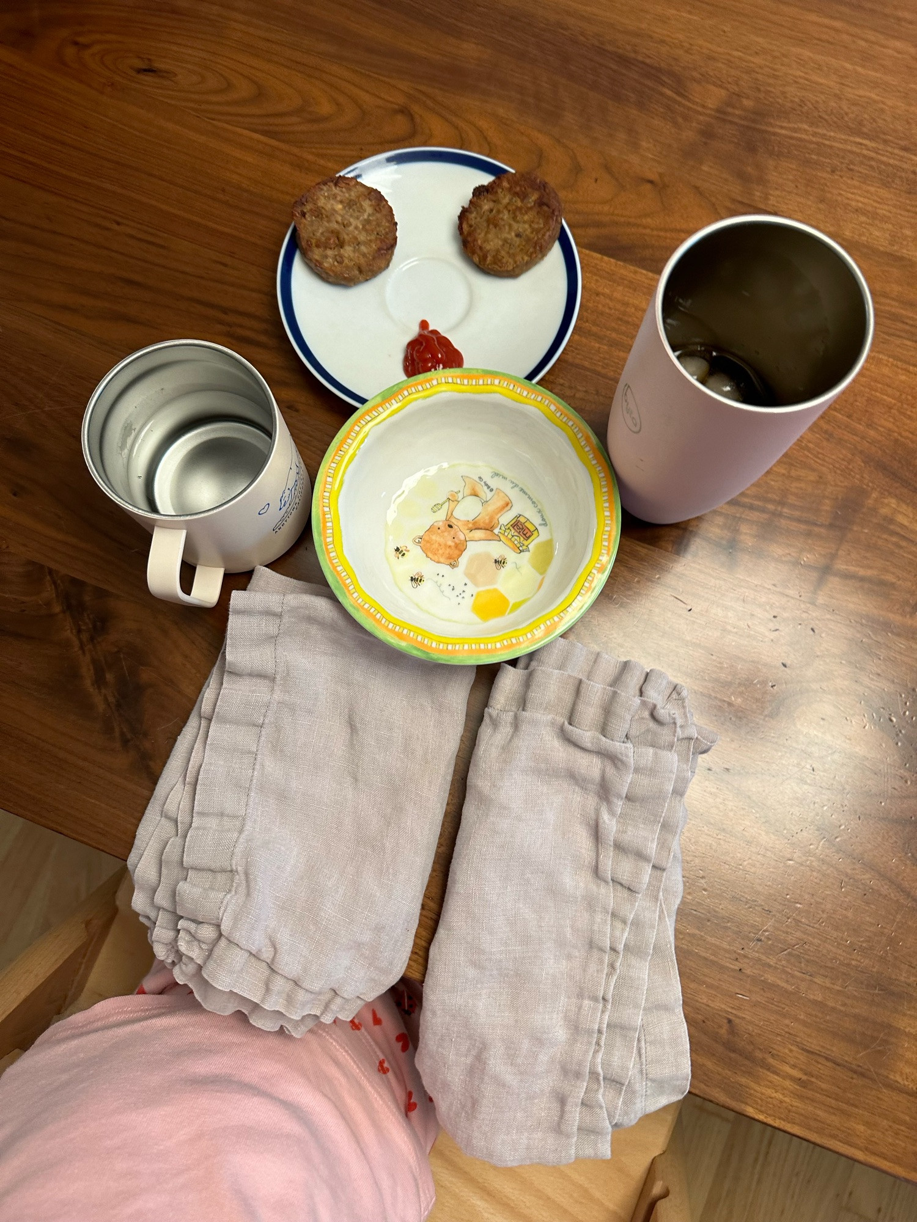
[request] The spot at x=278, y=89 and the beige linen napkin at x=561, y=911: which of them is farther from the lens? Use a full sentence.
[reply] For the spot at x=278, y=89 versus the beige linen napkin at x=561, y=911, the deeper object is the spot at x=278, y=89.
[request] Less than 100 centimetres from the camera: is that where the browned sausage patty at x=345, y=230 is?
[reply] Yes
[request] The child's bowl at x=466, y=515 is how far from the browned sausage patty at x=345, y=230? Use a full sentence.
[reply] Going straight from the browned sausage patty at x=345, y=230 to the child's bowl at x=466, y=515 covers 17 centimetres.
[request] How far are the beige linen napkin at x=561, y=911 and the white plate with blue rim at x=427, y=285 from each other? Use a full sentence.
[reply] The distance separating the beige linen napkin at x=561, y=911 and the white plate with blue rim at x=427, y=285 is roughly 34 centimetres.
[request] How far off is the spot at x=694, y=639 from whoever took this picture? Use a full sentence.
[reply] The camera sees the spot at x=694, y=639 at a depth of 52 centimetres.
